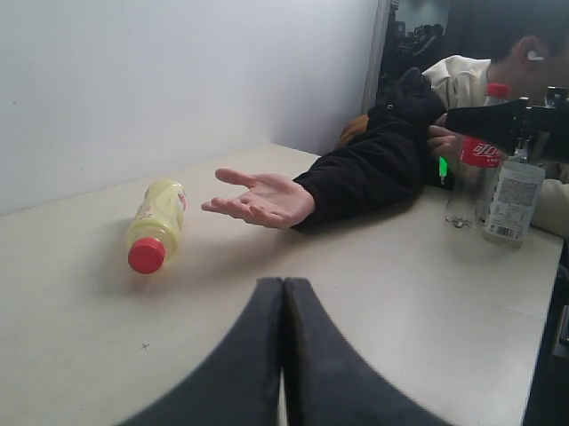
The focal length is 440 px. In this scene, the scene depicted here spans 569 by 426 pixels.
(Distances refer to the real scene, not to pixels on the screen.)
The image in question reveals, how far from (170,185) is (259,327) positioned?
60.3cm

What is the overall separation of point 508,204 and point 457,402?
1.273ft

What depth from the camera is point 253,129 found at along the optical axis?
109.4cm

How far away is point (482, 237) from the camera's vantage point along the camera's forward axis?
2.328 ft

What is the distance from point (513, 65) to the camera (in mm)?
715

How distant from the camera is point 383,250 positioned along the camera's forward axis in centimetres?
64.5

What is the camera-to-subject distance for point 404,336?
466 mm

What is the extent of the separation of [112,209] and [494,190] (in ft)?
2.00

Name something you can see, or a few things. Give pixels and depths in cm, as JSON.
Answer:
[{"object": "white-labelled bottle", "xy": [511, 200], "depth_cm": 67.6}, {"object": "red cap", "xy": [147, 256], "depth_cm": 51.4}, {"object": "black sleeve", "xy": [378, 164], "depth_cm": 77.5}]

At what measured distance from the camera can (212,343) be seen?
43.7 cm

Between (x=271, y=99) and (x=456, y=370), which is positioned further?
(x=271, y=99)

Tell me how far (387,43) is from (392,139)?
82.7 cm

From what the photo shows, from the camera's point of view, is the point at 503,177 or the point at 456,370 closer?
the point at 456,370

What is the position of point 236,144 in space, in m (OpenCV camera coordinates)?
(-0.111, -0.119, 1.058)

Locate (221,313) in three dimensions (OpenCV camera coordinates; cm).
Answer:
(-6.7, 13.2, 48.1)

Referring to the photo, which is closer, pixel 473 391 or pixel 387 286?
pixel 473 391

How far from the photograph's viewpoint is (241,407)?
62 millimetres

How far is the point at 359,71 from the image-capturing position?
1.45 meters
